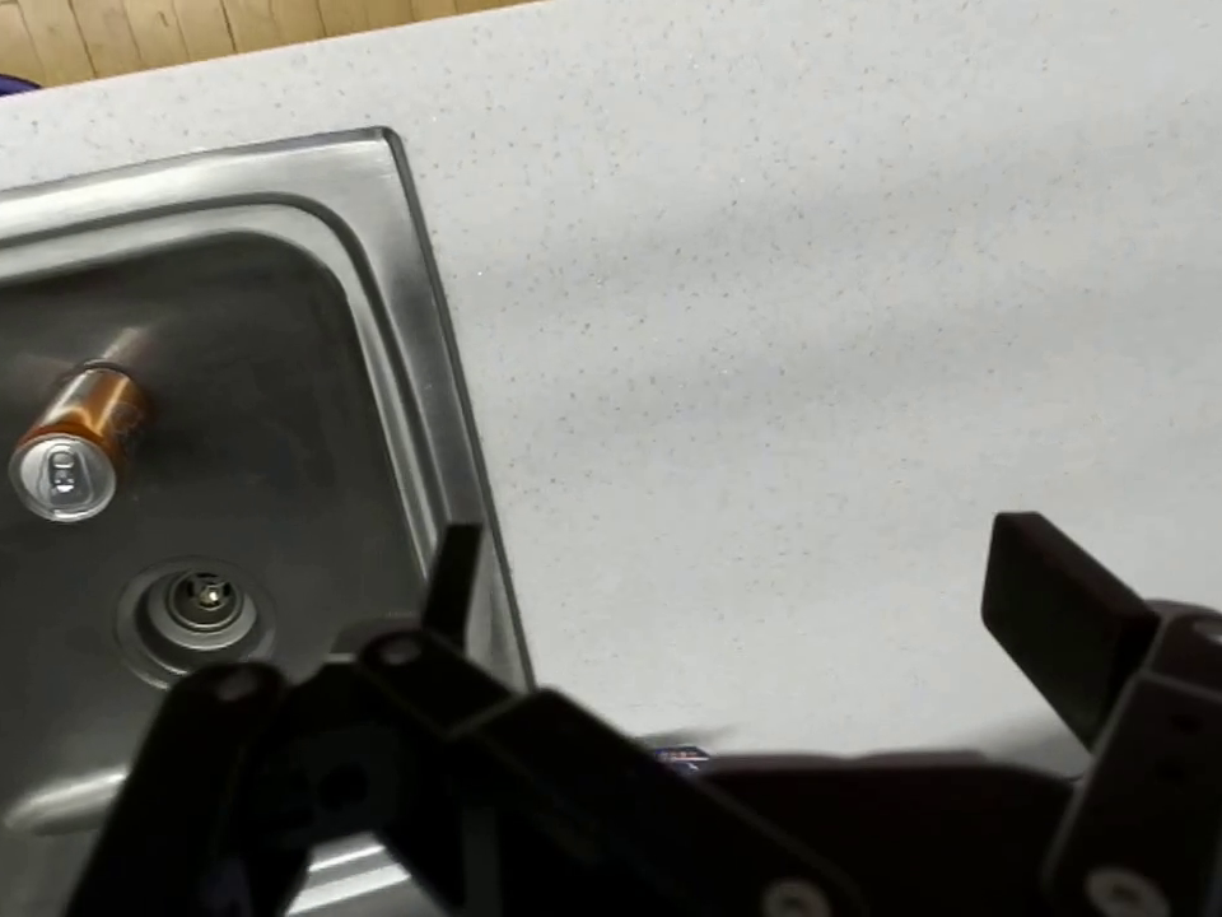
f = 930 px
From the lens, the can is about 54.7 cm away.
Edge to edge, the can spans 5.2 cm.
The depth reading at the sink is 49.7 cm.
